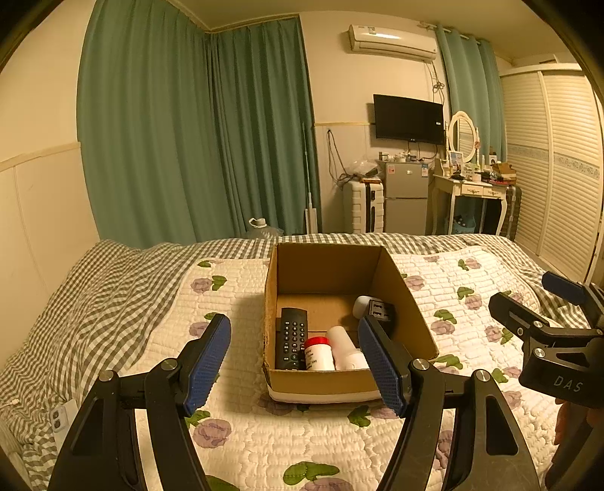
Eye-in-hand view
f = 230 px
[request] Farther one, the small fridge near (406, 196) or the grey checked sheet near (94, 302)?
[reply] the small fridge
[request] Order the red-capped white bottle near (318, 353) and the dressing table near (472, 193) by distance to the camera: which is closest?
[reply] the red-capped white bottle
[request] What's the range from the camera to the suitcase near (362, 206)?
[reply] roughly 171.5 centimeters
[request] Is it the black remote near (291, 338) or the open cardboard box near (410, 302) that's closer to the camera?
[reply] the open cardboard box
